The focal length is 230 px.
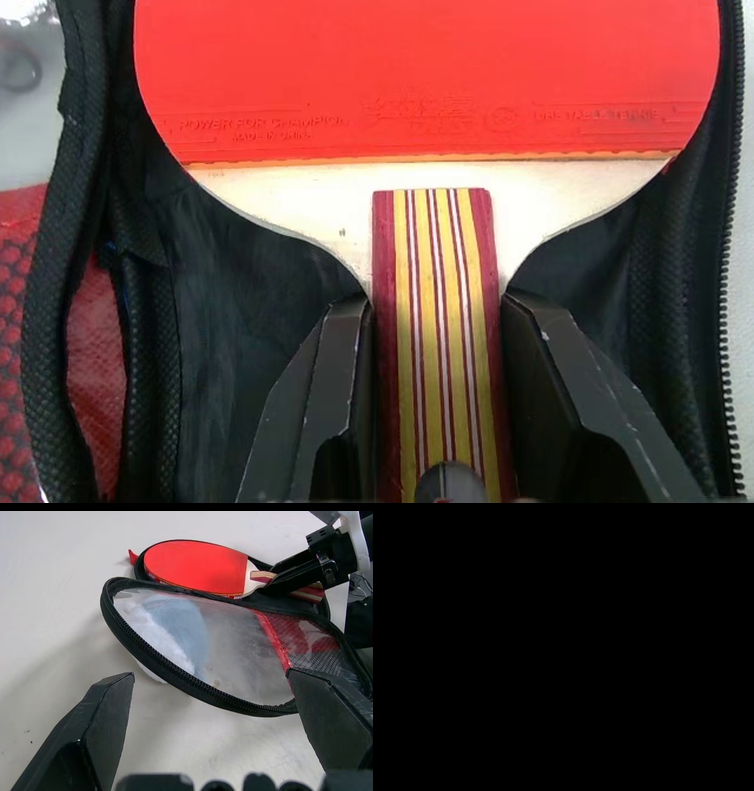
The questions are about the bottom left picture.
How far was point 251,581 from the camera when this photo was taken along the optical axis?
305mm

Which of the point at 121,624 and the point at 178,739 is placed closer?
the point at 121,624

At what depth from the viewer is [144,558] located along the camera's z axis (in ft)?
0.999

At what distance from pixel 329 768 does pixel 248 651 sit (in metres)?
0.132

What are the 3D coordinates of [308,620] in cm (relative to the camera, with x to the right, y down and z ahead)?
(13.6, -3.5, 25.5)

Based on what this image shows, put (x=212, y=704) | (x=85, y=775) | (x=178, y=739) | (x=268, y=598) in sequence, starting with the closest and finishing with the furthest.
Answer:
(x=85, y=775) → (x=212, y=704) → (x=178, y=739) → (x=268, y=598)

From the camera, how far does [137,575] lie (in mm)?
286

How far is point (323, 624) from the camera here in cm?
26.0

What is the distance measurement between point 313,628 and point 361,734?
209mm

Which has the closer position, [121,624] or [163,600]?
[121,624]

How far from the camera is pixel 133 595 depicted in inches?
6.91

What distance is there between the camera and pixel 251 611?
0.221 m

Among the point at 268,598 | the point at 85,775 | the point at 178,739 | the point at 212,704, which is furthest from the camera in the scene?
the point at 268,598

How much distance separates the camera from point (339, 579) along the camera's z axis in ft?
0.818

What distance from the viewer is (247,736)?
0.644 ft

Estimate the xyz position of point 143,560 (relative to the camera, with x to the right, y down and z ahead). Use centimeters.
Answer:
(-5.7, -12.1, 30.2)

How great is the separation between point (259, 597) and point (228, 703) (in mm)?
227

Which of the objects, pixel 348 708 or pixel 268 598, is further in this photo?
pixel 268 598

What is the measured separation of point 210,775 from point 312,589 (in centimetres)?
25.2

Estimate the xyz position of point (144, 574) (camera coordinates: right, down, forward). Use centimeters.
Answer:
(-5.3, -9.9, 29.2)

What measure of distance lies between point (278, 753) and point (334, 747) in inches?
5.39

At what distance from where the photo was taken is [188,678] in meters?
0.108

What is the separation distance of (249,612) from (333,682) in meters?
0.153
